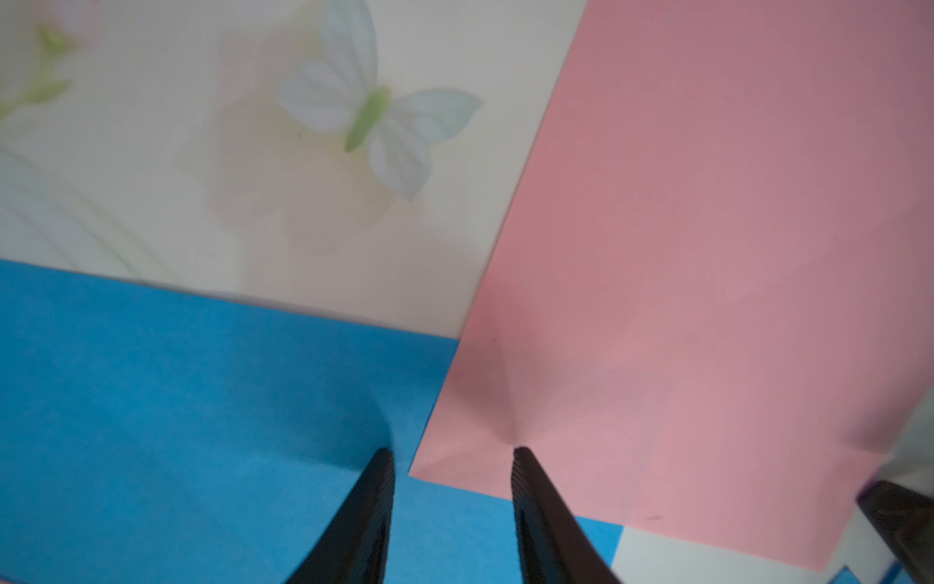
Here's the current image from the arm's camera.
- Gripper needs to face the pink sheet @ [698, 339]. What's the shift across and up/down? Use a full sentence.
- To point right at the pink sheet @ [698, 339], I need to shift 80mm to the right and 23mm up.
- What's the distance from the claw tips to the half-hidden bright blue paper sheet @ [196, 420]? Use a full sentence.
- Measured from the fingertips, the half-hidden bright blue paper sheet @ [196, 420] is 73mm away.
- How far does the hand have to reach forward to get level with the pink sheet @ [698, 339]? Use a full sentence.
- The remaining forward travel before the fingers are even with the pink sheet @ [698, 339] is 27mm.
